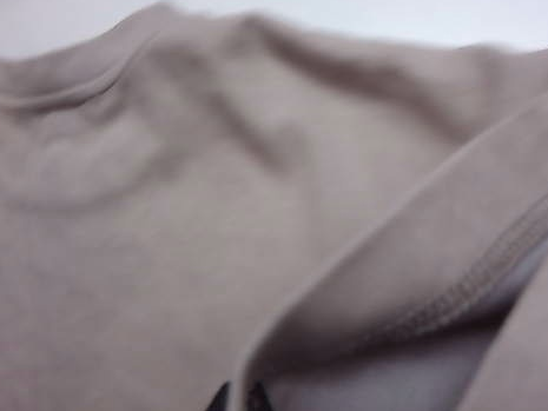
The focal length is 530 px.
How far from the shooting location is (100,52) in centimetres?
28.0

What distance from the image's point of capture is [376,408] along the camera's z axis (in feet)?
0.509

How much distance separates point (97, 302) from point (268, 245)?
9.5 centimetres

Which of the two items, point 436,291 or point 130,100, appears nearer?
point 436,291

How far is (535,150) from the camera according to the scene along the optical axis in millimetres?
140

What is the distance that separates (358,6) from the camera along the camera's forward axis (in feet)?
0.666

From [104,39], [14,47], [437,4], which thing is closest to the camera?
[437,4]

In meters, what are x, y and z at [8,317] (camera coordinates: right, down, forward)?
(-0.134, 0.056, 0.278)

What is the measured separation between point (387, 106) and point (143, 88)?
0.406ft

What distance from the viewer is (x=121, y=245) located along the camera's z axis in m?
0.249

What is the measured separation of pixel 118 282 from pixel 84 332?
0.028 m

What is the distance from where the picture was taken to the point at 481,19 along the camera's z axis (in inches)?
6.83

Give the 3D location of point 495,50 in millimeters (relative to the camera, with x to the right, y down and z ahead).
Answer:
(70, -49, 168)

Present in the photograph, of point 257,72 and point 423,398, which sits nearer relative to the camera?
point 423,398

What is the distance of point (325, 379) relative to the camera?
16.1cm

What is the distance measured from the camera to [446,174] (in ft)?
0.481

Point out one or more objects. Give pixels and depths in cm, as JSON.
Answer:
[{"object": "collar", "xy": [47, 86], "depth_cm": 30.0}]
